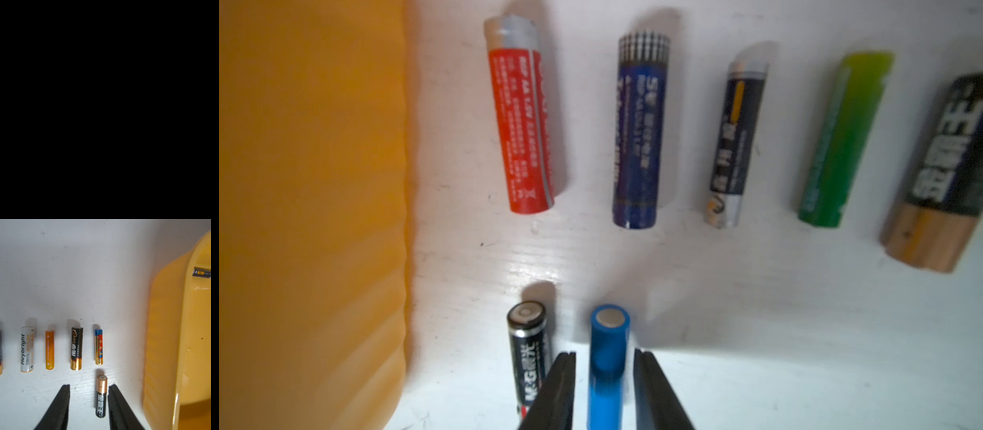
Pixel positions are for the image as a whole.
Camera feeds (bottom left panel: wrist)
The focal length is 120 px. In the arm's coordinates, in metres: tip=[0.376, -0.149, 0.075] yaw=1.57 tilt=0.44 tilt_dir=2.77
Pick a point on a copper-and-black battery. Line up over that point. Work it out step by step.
Copper-and-black battery: pixel (101, 396)
Going straight down, the gripper lands at: (83, 363)
Offset right in the image ~ 0.023 m
Offset up in the image ~ -0.040 m
Image right, in the arm's axes = (cos(yaw), sin(yaw)) = (cos(1.57), sin(1.57)) = (0.001, 1.000)
Image up, in the arm's axes = (-sin(yaw), cos(yaw)) = (-1.000, 0.001)
Move = offset right * image right + offset up * image up = 0.023 * (0.001, 1.000) + (-0.040) * (-1.000, 0.001) = (0.040, 0.023) m
Goal = tip + move = (0.376, -0.149) + (0.040, 0.023) = (0.416, -0.126) m
Distance to move = sqrt(0.040**2 + 0.023**2) = 0.046 m
Already lined up (within 0.02 m)? 0.046 >= 0.02, so no
